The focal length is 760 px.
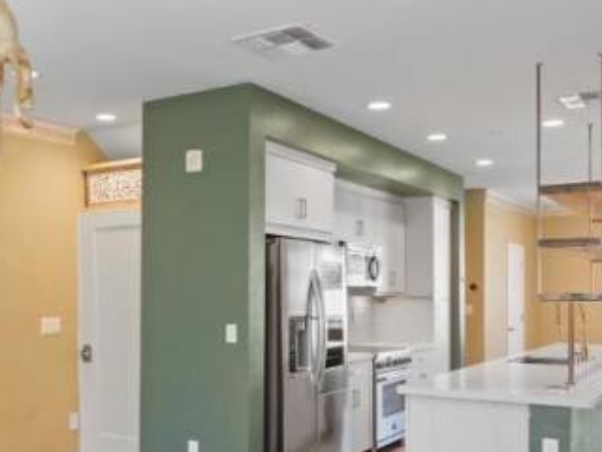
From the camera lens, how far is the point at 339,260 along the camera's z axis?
580cm

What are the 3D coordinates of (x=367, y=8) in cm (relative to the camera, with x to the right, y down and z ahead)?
(30, -100, 363)

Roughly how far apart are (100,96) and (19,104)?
2760 mm

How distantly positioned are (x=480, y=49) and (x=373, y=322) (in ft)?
14.0

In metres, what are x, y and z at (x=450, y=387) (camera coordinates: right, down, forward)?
(0.83, 0.92, 4.35)

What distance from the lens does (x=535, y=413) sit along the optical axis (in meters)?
4.00

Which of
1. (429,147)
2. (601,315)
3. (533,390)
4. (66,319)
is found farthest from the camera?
(601,315)

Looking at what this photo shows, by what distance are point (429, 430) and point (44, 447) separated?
3.07 meters

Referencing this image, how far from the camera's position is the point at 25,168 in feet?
18.6

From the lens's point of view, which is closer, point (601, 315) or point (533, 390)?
point (533, 390)

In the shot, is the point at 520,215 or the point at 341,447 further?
the point at 520,215

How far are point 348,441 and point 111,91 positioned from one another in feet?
10.3

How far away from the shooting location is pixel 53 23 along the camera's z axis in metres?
3.69

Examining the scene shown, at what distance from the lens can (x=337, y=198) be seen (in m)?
6.87

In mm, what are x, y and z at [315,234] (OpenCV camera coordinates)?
(88, 70, 5631)

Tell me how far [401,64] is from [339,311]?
6.58ft

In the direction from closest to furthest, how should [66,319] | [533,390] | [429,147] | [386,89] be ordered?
[533,390], [386,89], [66,319], [429,147]

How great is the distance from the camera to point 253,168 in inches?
190

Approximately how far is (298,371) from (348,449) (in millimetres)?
1086

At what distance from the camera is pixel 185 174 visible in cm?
503

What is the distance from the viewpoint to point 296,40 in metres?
4.02

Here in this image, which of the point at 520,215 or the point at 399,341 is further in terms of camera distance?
the point at 520,215

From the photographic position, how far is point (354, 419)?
20.6 ft
